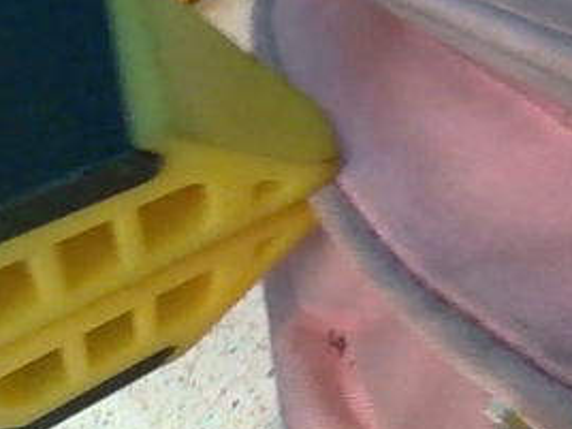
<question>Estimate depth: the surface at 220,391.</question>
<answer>~29.9 cm</answer>
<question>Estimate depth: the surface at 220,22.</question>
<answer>~39.0 cm</answer>
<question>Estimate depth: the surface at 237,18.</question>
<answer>~38.3 cm</answer>
